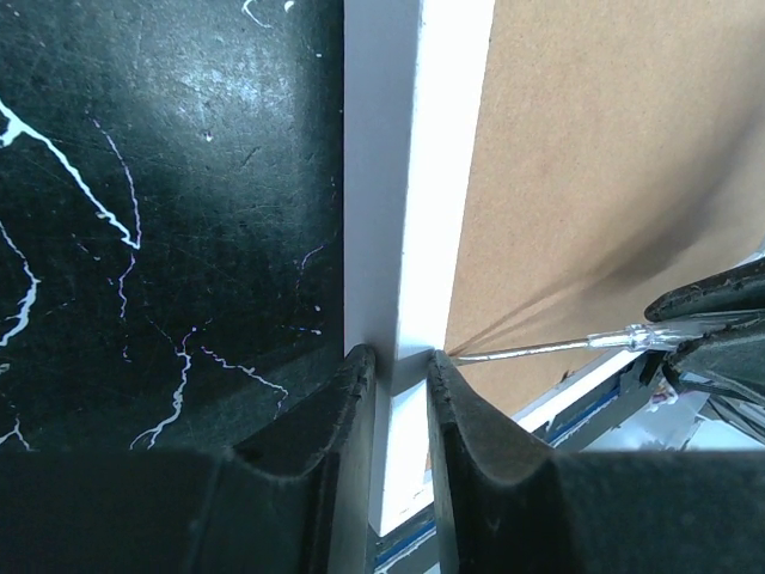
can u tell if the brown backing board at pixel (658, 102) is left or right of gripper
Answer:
Right.
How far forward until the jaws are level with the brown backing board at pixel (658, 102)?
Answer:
About 2.8 in.
